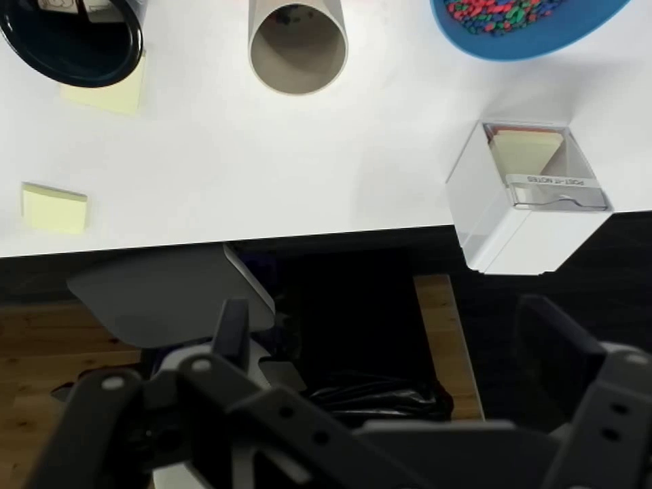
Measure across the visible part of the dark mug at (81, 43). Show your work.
Physical span ≈ 10.5 cm
Edge pixels: (9, 43), (142, 43)
Span in the image = 142 − 9 = 133 px
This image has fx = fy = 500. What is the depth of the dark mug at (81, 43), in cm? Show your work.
Depth = focal length × physical span ÷ span in the image = 500 × 10.5 ÷ 133 = 39.5 cm
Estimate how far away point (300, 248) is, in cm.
209.2
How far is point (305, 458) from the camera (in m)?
0.08
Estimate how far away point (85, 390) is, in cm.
10.5
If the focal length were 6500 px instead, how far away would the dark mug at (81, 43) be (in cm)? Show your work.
Depth = focal length × physical span ÷ span in the image = 6500 × 10.5 ÷ 133 = 513.2 cm
